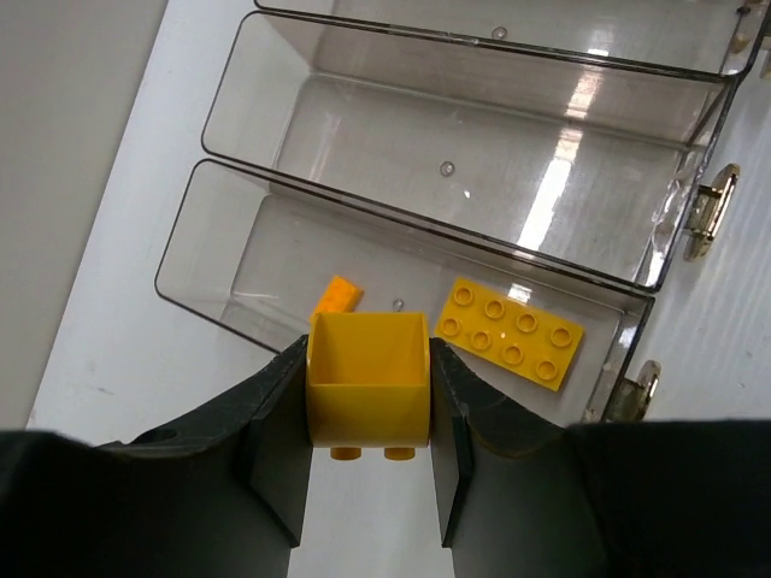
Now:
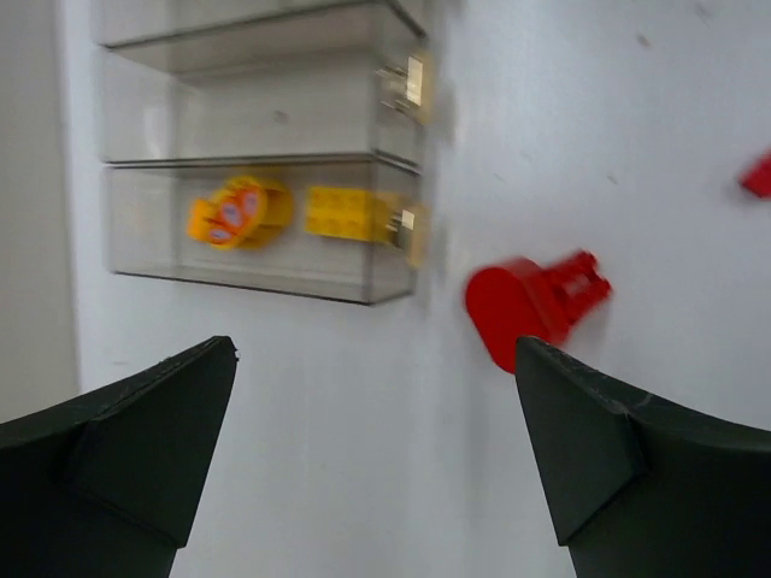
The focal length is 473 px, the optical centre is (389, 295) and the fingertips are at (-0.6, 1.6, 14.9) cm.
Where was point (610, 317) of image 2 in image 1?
out of view
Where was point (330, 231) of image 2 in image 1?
[476, 349]
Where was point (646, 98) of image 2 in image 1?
out of view
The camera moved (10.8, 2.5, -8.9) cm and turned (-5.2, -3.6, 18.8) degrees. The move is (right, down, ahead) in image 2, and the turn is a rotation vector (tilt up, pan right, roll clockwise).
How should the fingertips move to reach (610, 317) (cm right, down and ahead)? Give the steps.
Same point in image 1: out of view, so can't triangulate
Depth ≈ 26.4 cm
Right of the camera = (x - centre x) · depth / focal length = (610 - 389) · 26.4 / 473 = 12.3 cm
Down from the camera = (y - centre y) · depth / focal length = (317 - 295) · 26.4 / 473 = 1.2 cm
Offset = (right, down, depth) - fingertips = (12.3, 1.2, 26.4) - (-0.6, 1.6, 14.9) = (12.9, -0.4, 11.5) cm
Between the fingers? no
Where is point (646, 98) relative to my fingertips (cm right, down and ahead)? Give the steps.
Same point in image 1: out of view, so can't triangulate
Depth ≈ 24.5 cm
Right of the camera ≈ 13.5 cm
Down from the camera ≈ -10.4 cm
Offset = (right, down, depth) - fingertips = (13.5, -10.4, 24.5) - (-0.6, 1.6, 14.9) = (14.1, -12.0, 9.6) cm
Between the fingers? no
